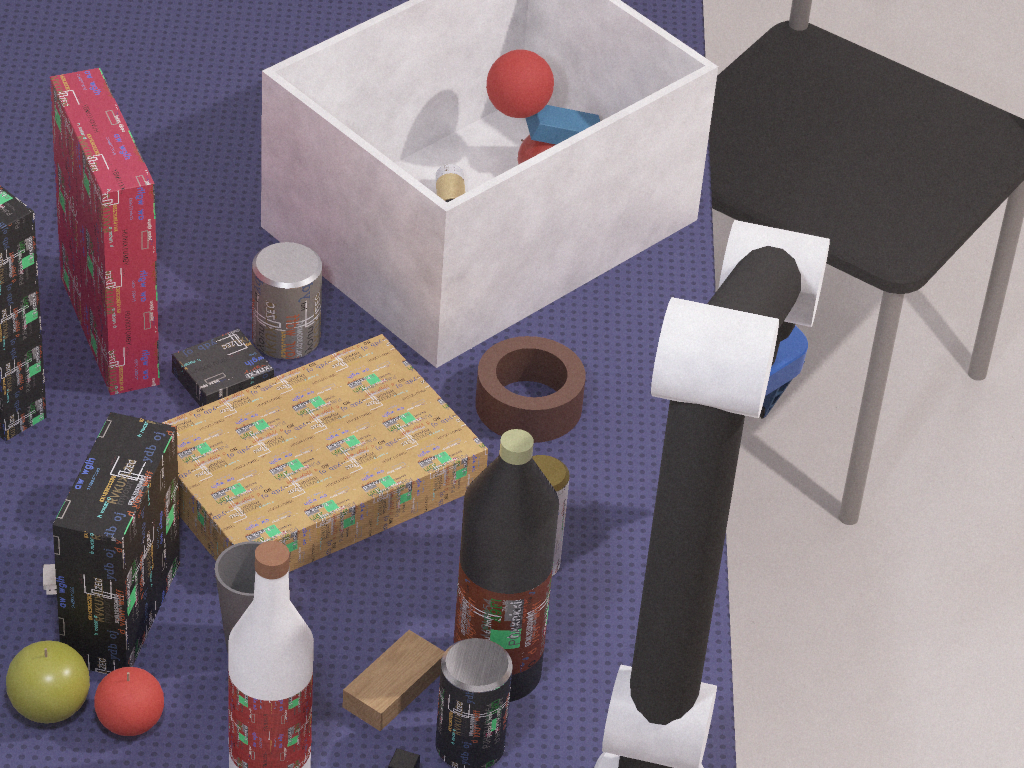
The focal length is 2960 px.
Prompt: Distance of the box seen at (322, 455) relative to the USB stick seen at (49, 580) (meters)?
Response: 0.30m

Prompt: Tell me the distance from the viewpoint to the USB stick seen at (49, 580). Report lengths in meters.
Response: 2.92m

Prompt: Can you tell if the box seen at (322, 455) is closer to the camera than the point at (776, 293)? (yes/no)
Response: no

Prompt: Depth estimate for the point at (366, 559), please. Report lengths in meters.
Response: 2.98m

